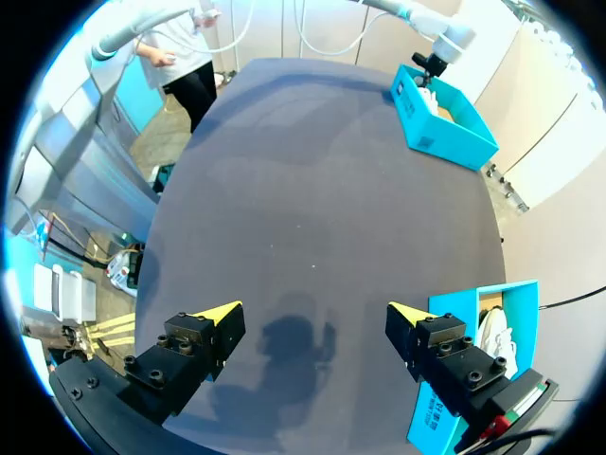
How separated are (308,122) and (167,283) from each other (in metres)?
0.535

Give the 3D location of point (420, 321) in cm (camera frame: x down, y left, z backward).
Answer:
(4.2, -4.9, -7.8)

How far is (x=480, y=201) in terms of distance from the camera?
0.465m

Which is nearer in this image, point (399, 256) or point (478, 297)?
point (478, 297)

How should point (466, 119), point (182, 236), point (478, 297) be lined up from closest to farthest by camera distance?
point (478, 297) → point (182, 236) → point (466, 119)

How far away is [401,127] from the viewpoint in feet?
1.745

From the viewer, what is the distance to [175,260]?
13.50 inches

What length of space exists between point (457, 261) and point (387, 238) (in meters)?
0.202

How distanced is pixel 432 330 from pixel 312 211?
351 millimetres

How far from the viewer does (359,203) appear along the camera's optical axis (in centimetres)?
41.8

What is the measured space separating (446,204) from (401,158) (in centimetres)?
17.2

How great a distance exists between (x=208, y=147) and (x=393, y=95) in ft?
2.192

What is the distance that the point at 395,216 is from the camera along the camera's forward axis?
415 millimetres

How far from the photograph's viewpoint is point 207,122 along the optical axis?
0.485m

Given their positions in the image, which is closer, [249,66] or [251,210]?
[251,210]

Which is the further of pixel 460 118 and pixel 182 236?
pixel 460 118

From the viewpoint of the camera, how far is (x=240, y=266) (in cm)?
35.4

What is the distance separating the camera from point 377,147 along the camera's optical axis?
1.588 ft

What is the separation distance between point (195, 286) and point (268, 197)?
9.36 inches

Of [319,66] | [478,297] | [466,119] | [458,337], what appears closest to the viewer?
[458,337]

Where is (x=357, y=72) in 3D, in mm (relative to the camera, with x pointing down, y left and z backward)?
(-714, -184, -662)

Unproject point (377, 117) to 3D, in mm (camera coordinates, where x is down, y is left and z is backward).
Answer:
(-369, -195, -537)

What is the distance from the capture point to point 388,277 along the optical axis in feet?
1.207
